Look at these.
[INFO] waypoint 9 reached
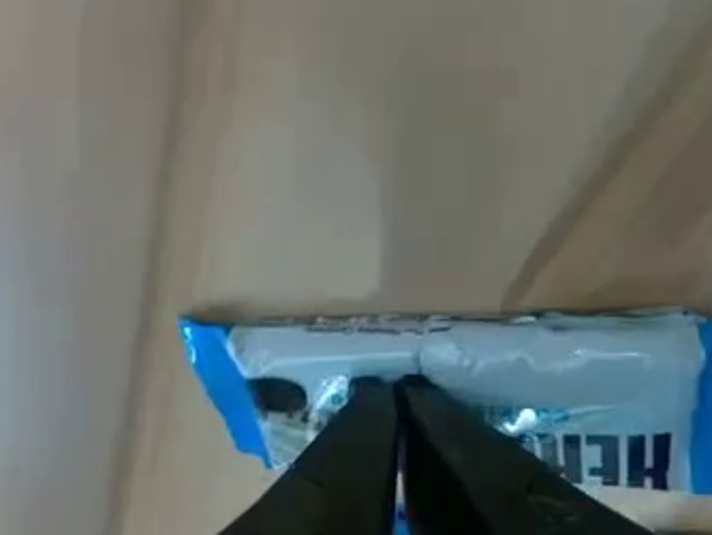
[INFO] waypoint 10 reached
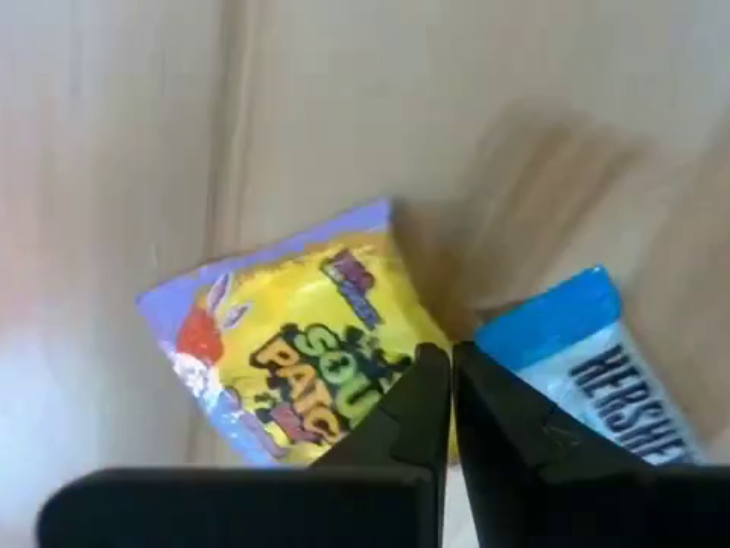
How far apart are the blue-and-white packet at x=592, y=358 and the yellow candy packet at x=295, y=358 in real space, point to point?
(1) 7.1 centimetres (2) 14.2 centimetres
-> 1
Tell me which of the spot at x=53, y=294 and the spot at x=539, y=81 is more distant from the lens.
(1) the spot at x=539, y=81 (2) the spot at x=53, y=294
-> 2
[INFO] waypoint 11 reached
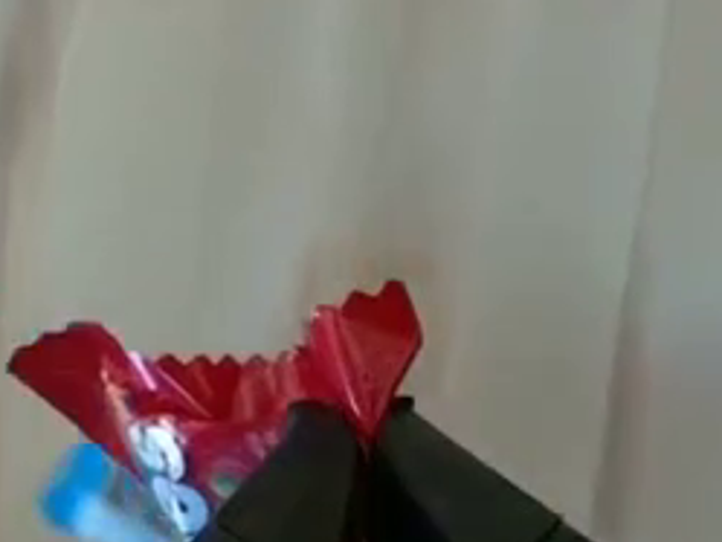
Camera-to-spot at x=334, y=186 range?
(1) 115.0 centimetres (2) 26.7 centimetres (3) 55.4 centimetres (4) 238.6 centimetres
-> 2
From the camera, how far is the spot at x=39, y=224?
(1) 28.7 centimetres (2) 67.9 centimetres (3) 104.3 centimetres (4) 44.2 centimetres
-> 1
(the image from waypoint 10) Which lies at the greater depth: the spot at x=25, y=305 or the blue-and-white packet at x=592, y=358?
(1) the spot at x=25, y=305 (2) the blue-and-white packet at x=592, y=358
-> 1
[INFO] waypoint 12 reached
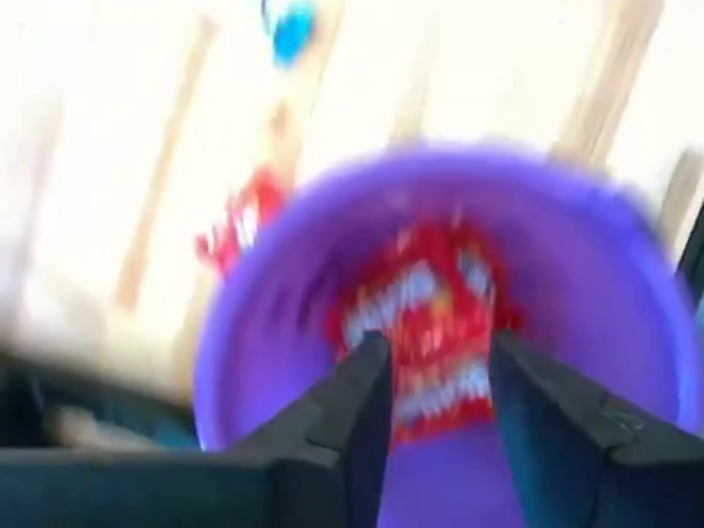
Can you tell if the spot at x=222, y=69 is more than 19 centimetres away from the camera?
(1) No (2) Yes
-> 2
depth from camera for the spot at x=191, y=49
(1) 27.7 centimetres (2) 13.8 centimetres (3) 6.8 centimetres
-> 1
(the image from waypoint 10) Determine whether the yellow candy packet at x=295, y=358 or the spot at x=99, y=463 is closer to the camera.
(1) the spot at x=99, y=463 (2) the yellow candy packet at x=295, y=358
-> 2
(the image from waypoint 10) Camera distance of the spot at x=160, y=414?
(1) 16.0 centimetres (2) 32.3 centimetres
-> 1
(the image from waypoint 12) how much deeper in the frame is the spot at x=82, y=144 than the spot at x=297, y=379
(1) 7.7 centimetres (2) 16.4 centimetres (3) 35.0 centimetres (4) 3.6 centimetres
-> 1
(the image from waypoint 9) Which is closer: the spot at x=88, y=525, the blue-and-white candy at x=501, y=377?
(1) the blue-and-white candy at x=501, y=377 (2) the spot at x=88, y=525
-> 1
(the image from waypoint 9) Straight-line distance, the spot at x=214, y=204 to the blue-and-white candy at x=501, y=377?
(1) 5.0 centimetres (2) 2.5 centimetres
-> 1
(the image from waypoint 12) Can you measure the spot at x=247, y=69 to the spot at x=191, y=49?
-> 3.3 centimetres
